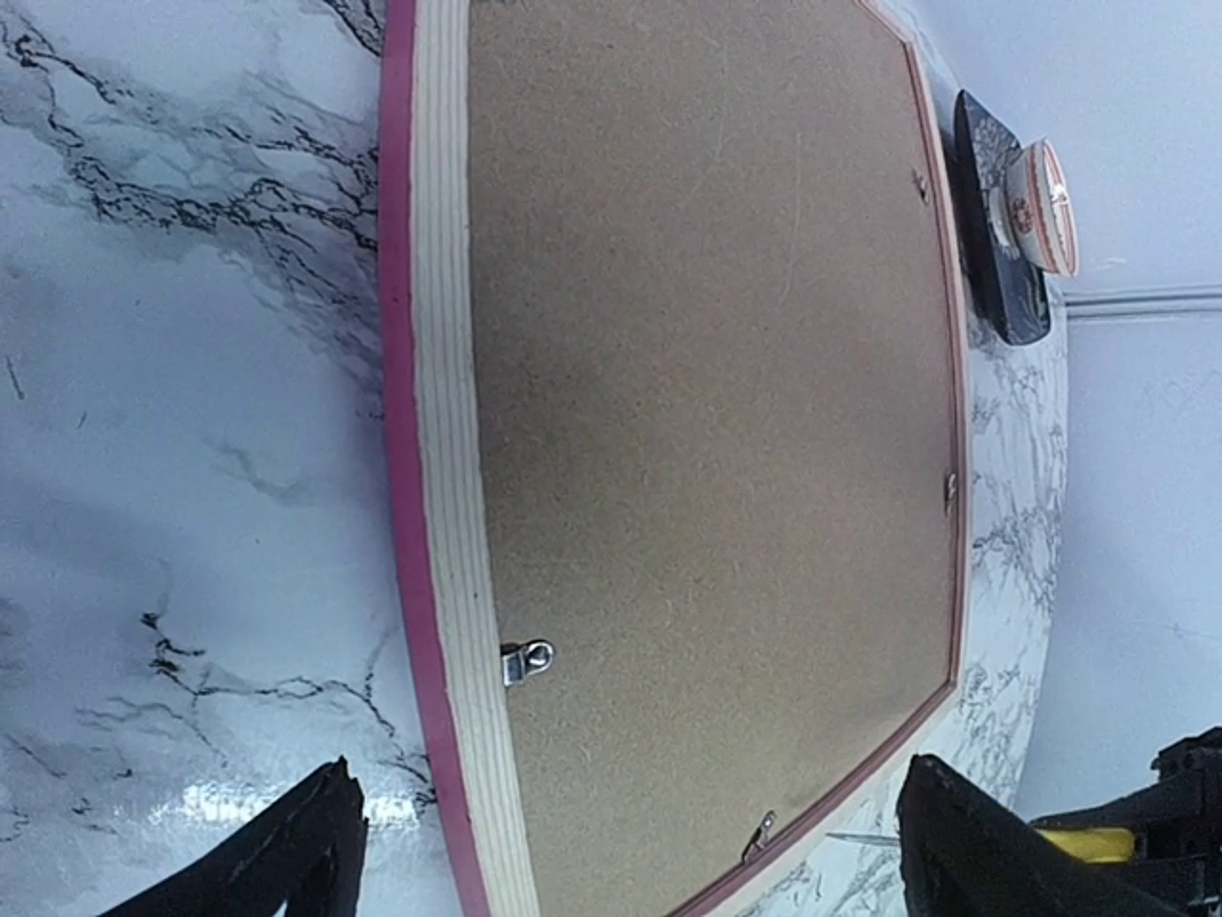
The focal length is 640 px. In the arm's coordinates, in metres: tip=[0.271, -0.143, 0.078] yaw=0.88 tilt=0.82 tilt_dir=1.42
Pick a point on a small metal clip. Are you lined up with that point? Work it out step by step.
Small metal clip: at (524, 660)
Spot straight below the gripper: (460, 705)
Offset right in the picture ≈ 0.020 m
Offset up in the picture ≈ 0.005 m
Picture right, in the arm's axes = (cos(yaw), sin(yaw)) = (cos(0.88), sin(0.88)) = (0.637, 0.771)
Picture up, in the arm's axes = (-sin(yaw), cos(yaw)) = (-0.771, 0.637)
Move = offset right × picture right + offset up × picture up = 0.020 × (0.637, 0.771) + 0.005 × (-0.771, 0.637) = (0.009, 0.019) m
New position = tip + move = (0.271, -0.143) + (0.009, 0.019) = (0.280, -0.124) m
Length of the move = √(0.009² + 0.019²) = 0.021 m
Lined up (within 0.02 m)? 0.021 ≥ 0.02, so no
